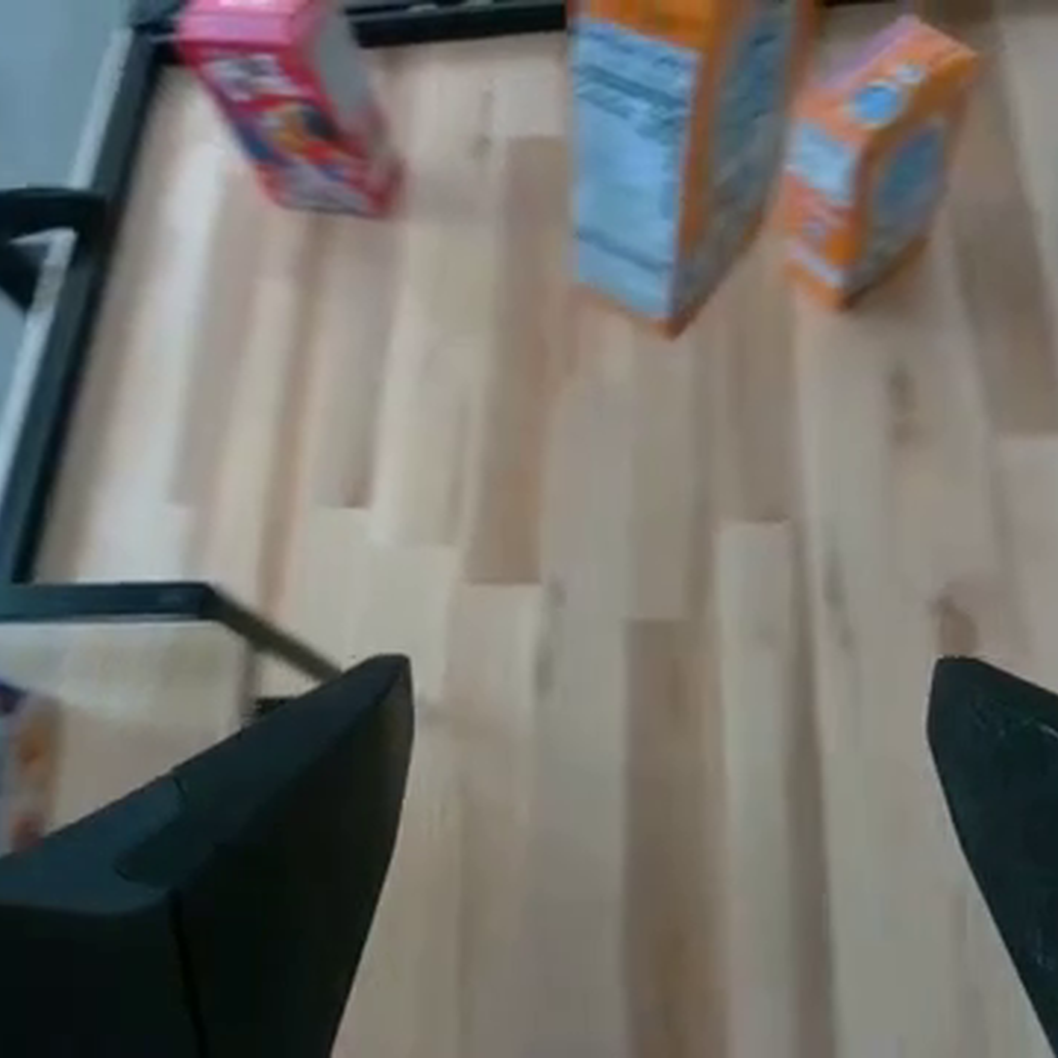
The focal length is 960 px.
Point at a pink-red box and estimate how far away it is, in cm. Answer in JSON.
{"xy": [268, 48], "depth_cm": 47.0}
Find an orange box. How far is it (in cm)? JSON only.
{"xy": [686, 63], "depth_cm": 23.6}
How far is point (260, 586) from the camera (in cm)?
49.2
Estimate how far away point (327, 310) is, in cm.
55.3
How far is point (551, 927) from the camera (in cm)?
41.4
